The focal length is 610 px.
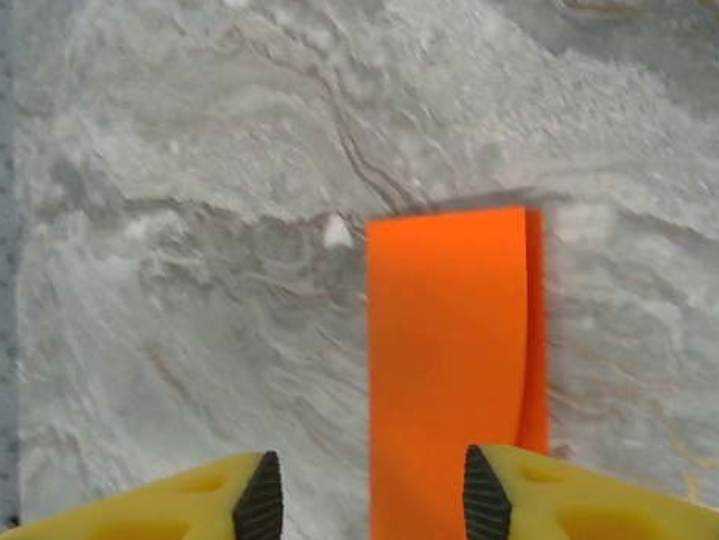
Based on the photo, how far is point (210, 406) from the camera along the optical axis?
1.345 ft

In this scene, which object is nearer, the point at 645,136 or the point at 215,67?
the point at 645,136

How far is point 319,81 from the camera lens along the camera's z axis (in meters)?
0.326

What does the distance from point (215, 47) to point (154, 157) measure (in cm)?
10.5

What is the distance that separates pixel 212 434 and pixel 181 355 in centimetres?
6.2

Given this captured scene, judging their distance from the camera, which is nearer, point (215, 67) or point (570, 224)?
point (570, 224)

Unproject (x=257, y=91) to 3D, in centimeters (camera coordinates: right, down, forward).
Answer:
(-6.2, -10.9, 36.6)

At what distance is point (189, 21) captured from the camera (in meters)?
0.418

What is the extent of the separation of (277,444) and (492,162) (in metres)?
0.210

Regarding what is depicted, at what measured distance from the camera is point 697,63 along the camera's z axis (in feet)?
0.647

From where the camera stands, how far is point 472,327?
0.861ft

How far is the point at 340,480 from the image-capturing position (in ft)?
1.063

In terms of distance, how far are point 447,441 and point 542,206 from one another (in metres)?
0.112

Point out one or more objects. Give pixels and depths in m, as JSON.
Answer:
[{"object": "sheet", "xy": [448, 371], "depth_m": 0.272}]

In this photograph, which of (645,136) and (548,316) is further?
(548,316)

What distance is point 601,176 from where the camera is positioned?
0.727 ft

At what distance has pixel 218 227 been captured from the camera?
39.8 centimetres

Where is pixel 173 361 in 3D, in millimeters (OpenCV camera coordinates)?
(-135, 66, 444)
